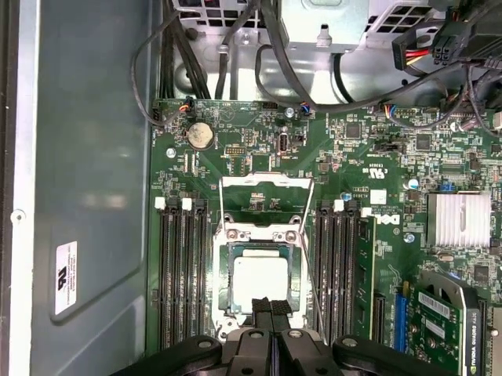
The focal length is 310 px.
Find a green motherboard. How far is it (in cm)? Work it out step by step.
Position in the image: (370, 196)
Edge pixels: (321, 329), (331, 114)
Size in the image = sqrt((331 - 321)^2 + (329 - 114)^2) = 215 px
Physical size ≈ 17.4 cm
Depth = focal length * physical size / size in the image = 310 * 17.4 / 215 = 25.1 cm
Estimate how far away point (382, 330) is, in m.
0.246
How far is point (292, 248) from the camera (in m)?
0.249
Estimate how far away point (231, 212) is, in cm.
25.1
